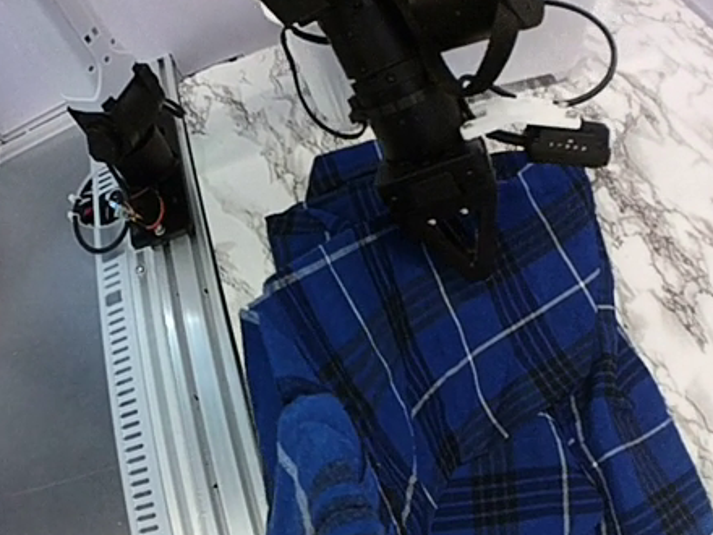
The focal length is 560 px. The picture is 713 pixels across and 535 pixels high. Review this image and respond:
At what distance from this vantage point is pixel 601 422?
14.88 inches

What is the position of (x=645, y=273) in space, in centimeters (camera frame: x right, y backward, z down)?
(26.3, -46.3, 0.2)

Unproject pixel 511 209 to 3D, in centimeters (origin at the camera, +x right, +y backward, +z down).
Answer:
(13.2, -46.4, -4.9)

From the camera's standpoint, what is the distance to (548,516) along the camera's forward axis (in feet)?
1.19

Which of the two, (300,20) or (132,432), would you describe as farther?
(132,432)

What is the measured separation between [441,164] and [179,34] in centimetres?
53.8

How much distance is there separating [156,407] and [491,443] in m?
0.29

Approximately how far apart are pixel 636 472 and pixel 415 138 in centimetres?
28.4

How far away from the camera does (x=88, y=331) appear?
1.670ft

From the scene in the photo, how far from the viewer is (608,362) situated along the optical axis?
40.0cm

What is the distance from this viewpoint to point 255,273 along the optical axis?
1.686 feet

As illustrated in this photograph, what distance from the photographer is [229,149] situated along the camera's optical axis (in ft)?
1.97

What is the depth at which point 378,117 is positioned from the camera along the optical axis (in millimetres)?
315

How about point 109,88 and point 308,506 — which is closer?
point 308,506

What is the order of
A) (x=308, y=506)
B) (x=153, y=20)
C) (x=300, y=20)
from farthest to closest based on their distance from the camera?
(x=153, y=20)
(x=300, y=20)
(x=308, y=506)

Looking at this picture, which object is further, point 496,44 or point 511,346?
point 511,346

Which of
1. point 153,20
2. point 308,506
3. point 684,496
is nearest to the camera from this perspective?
point 308,506

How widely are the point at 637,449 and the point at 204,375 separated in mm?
366

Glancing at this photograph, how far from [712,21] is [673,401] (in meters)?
0.55

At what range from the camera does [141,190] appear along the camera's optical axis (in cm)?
56.5

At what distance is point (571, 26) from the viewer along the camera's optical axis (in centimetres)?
50.8

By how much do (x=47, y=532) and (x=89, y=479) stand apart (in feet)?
0.23

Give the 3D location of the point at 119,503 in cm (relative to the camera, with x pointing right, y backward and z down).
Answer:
(-20.2, -42.0, 20.3)
